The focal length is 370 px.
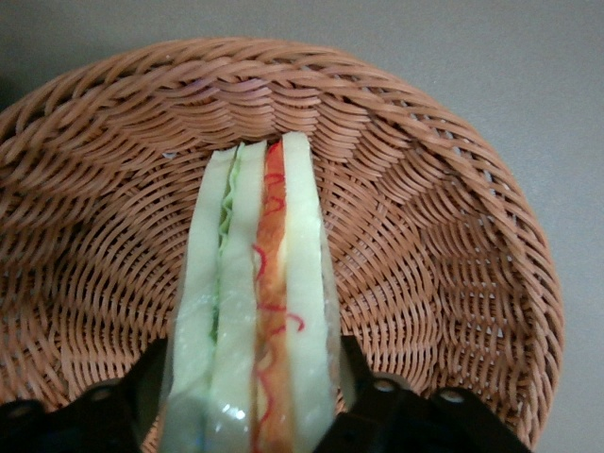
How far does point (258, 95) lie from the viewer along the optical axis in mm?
144

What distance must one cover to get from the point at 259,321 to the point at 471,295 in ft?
0.404

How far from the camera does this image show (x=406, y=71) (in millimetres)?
188

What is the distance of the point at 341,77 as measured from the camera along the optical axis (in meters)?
0.138

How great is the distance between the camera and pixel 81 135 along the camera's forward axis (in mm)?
144

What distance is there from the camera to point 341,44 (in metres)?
0.183

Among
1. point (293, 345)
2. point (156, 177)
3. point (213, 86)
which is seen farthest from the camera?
point (156, 177)

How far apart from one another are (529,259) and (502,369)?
6.2cm

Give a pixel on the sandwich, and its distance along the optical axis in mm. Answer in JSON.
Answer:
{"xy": [257, 312], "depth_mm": 120}

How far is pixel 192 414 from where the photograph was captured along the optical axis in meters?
0.105

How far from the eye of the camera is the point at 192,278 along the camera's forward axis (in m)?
0.130

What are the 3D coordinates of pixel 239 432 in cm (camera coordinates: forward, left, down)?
(9.8, 1.8, 5.4)

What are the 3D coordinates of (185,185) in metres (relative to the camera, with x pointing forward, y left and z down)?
(0.181, 0.059, -0.023)

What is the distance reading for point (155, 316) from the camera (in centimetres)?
19.7

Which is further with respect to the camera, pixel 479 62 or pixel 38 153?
pixel 479 62

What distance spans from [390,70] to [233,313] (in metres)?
0.146

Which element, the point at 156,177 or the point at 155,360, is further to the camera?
the point at 156,177

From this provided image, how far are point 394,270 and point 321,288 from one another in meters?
0.082
